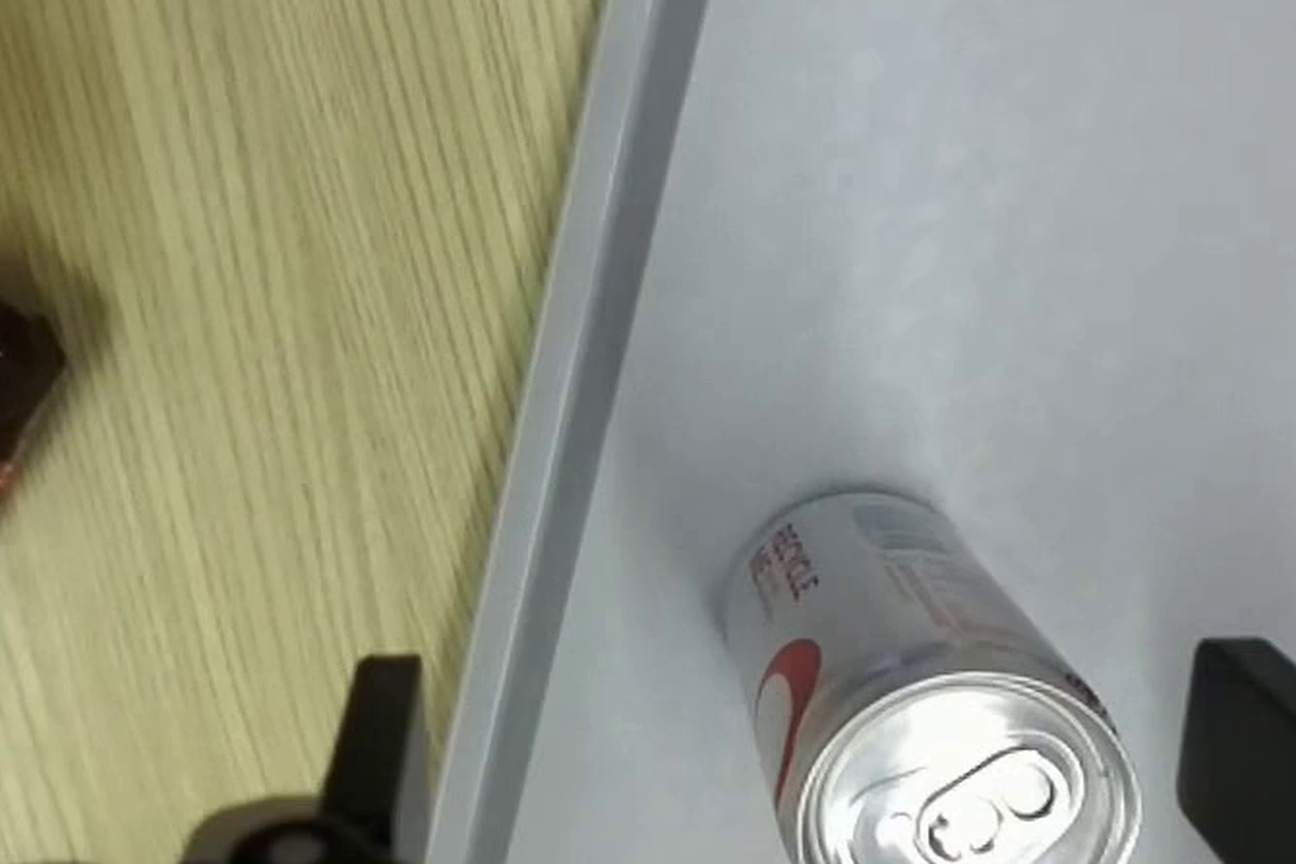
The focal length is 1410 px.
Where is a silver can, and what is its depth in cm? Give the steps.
Pixel: (954, 789)
Opposite edges: (778, 823), (1047, 644)
Span in pixels = √((1047 - 778)² + (823 - 644)²) = 323 px
Physical span ≈ 5.2 cm
Depth = focal length · physical span / span in pixels = 1410 · 5.2 / 323 = 22.7 cm
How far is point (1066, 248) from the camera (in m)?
0.300
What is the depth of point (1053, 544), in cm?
31.8
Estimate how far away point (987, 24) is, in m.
0.288
